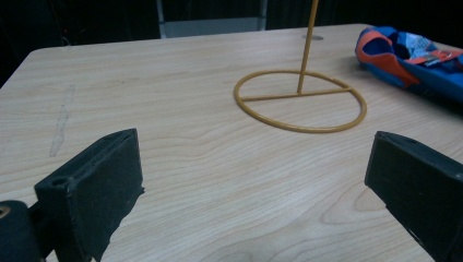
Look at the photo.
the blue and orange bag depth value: 14.5 inches.
